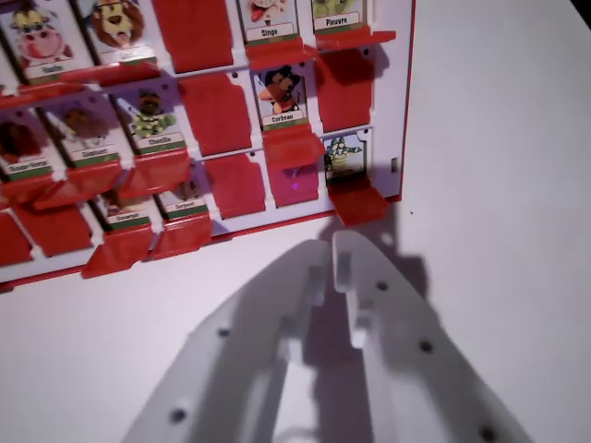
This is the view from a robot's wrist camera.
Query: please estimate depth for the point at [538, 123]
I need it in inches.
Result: 8.8 inches.
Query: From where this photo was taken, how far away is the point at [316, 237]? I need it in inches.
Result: 7.9 inches.
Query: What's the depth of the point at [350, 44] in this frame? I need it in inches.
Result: 4.7 inches.
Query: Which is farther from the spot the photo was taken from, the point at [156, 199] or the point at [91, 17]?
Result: The point at [156, 199].
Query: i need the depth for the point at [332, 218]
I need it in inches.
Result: 8.0 inches.
